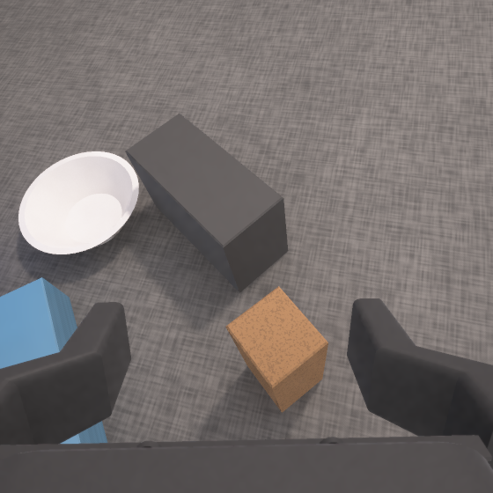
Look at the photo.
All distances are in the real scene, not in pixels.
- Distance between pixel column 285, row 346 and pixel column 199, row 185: 10 centimetres
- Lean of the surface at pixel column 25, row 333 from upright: 90 deg
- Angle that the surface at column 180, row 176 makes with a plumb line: 90 deg
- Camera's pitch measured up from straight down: 30 deg
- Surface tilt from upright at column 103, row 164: 36 deg
